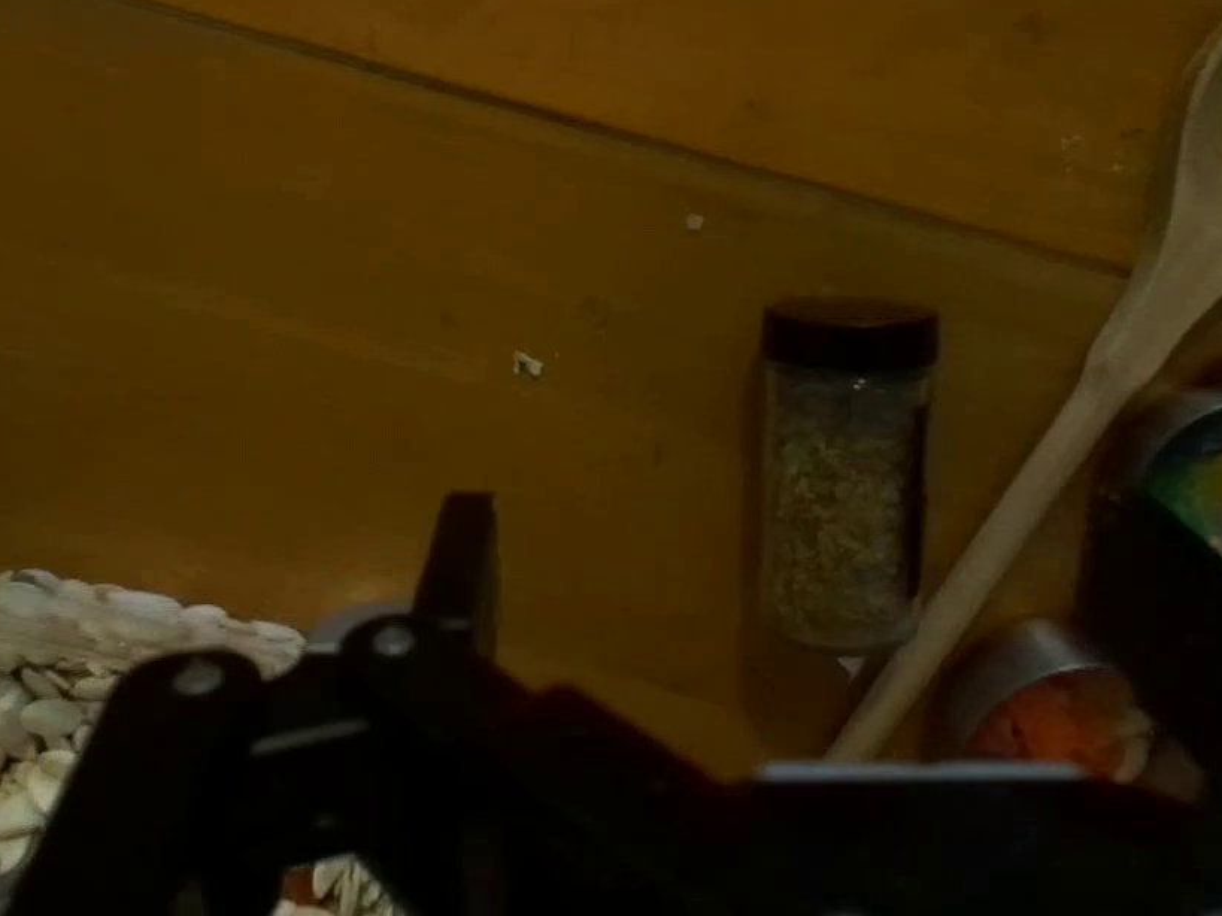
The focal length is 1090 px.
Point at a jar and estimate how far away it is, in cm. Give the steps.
Location: (845, 346)
Edge pixels: (759, 473), (922, 477)
Size in pixels = sqrt((922 - 759)**2 + (477 - 473)**2) = 163 px
Actual size ~ 4.1 cm
Distance from the camera = focal length * actual size / size in pixels = 1090 * 4.1 / 163 = 27.4 cm
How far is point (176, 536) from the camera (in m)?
0.326
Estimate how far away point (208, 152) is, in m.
0.302
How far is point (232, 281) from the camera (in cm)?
30.9
